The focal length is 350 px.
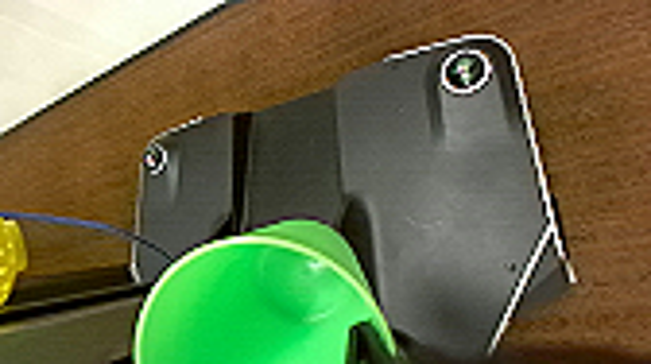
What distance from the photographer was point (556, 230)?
36.4 cm

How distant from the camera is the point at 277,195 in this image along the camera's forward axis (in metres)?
0.558

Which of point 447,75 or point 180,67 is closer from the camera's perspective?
point 447,75

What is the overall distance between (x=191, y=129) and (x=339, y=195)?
1.050ft

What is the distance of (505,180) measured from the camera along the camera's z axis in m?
0.387

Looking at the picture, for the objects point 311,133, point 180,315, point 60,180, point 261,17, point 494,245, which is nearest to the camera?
point 180,315

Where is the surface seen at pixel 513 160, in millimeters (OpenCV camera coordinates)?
(209, -24, 387)

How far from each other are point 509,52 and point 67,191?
1230mm

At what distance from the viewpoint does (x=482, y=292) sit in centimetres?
37.0

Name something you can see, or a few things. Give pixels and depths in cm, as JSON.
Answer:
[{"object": "bright green bowl", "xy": [261, 300], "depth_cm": 17.6}]

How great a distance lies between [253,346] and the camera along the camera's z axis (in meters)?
0.163

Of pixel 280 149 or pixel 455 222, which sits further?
pixel 280 149

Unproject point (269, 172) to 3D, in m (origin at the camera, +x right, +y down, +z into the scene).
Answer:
(-0.092, -0.016, 0.581)

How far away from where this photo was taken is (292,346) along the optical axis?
0.170 metres

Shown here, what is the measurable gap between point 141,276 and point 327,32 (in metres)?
0.570

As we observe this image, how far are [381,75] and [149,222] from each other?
0.484 meters

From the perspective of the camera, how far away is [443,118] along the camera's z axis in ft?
1.409

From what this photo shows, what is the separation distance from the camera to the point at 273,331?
172 mm
